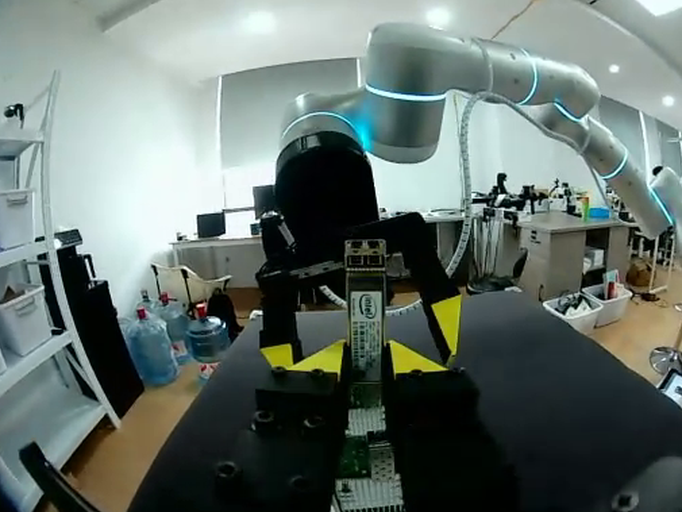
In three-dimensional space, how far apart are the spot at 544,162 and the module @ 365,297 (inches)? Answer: 141.7
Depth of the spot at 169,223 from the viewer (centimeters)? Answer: 246.5
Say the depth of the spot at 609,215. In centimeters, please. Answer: 167.1
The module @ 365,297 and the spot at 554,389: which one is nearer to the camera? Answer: module @ 365,297
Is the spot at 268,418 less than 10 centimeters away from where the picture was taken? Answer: Yep
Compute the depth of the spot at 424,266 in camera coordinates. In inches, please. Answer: 7.0
